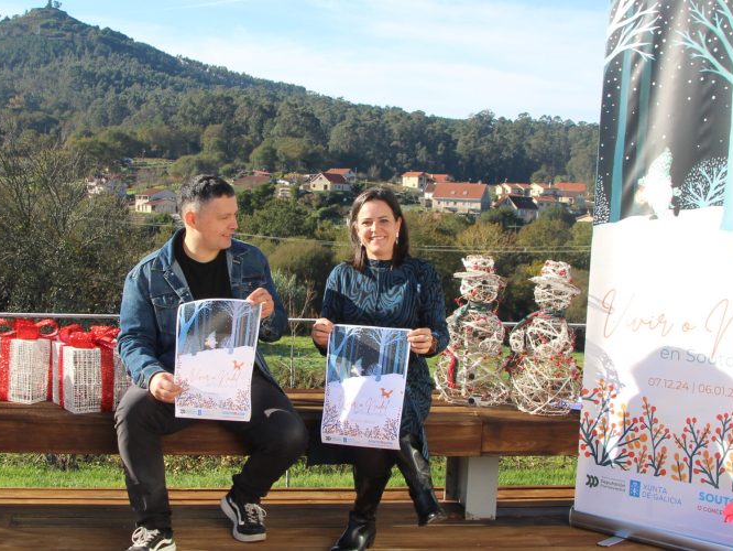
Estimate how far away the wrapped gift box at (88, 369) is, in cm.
296.3
